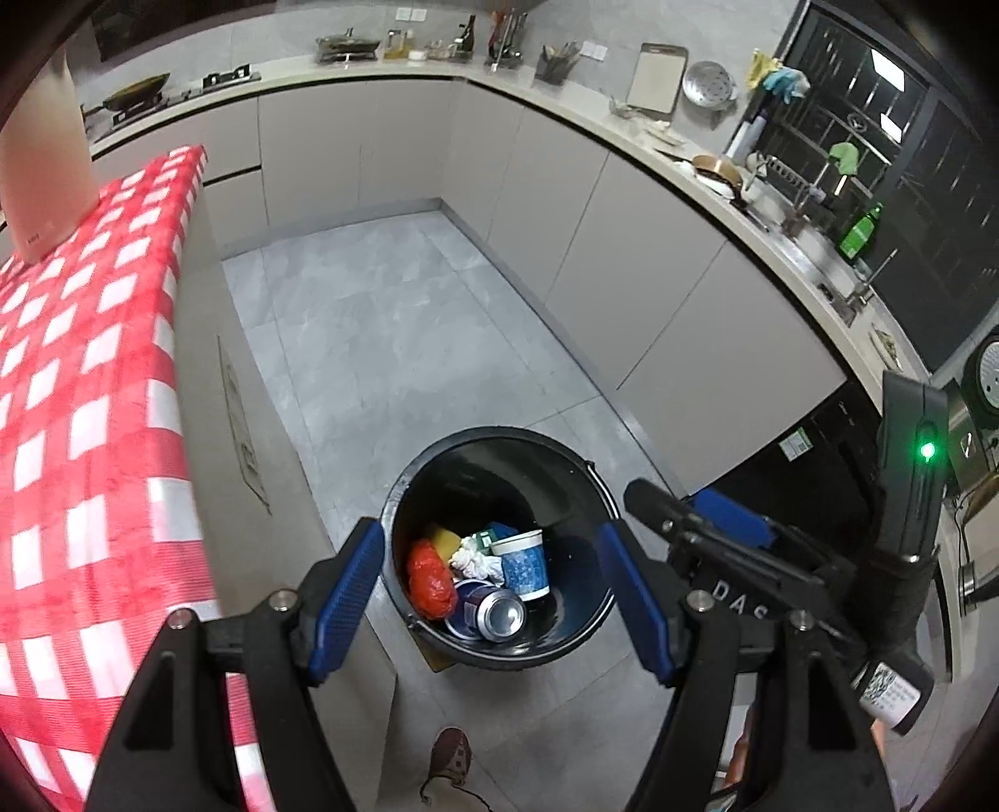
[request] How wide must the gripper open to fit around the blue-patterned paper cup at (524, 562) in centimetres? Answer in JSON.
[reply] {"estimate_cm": 5.8}
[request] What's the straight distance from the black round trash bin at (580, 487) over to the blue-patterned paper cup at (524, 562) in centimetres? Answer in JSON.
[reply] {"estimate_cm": 12.9}
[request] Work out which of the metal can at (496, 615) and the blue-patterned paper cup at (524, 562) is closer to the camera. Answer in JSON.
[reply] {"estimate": "metal can"}
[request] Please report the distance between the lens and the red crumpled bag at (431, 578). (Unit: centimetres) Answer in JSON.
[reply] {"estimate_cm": 41.2}
